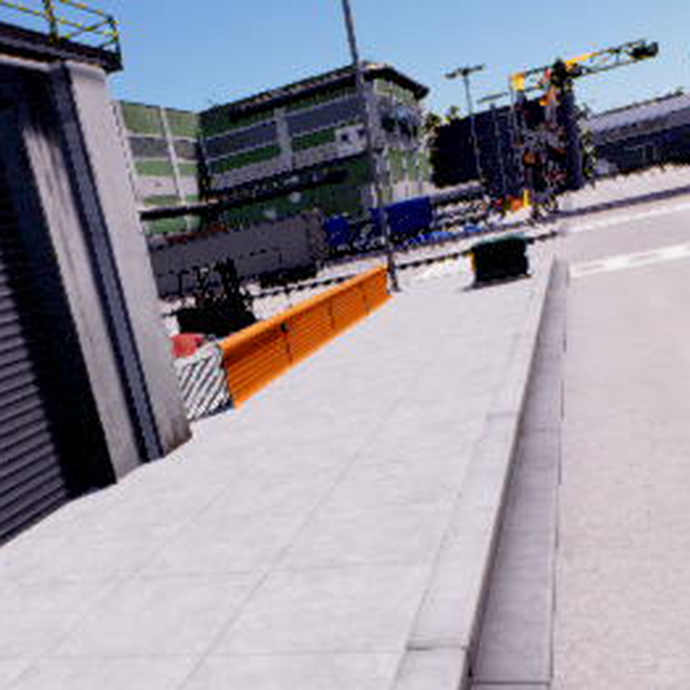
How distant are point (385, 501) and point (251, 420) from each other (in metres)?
4.96

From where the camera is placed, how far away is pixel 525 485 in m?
7.62

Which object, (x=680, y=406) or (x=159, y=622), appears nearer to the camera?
(x=159, y=622)

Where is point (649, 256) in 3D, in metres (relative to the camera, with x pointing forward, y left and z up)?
(24.50, -7.91, 2.13)

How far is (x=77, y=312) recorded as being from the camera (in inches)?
379

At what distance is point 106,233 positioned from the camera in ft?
33.5

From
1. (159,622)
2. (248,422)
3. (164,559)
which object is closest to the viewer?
(159,622)

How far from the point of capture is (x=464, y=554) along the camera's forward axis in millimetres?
5774

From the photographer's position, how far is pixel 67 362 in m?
9.49

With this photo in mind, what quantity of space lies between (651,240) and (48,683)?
27.0 m

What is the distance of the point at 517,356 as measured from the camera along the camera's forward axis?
12.5 meters

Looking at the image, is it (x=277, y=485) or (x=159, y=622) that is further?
(x=277, y=485)

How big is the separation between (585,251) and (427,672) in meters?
27.3

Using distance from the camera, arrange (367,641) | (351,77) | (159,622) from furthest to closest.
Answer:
(351,77) > (159,622) > (367,641)

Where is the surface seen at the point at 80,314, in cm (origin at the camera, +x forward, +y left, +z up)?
(967, 313, 33)

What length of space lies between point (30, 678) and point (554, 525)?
4.02 m

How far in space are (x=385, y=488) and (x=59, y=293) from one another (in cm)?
442

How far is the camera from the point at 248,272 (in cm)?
4728

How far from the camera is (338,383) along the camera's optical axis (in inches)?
529

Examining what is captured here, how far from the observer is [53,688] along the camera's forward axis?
479cm

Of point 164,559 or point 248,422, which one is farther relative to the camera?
point 248,422

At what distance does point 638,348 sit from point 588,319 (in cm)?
343

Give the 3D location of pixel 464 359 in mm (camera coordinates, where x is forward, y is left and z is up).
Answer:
(13274, -1728, -308)
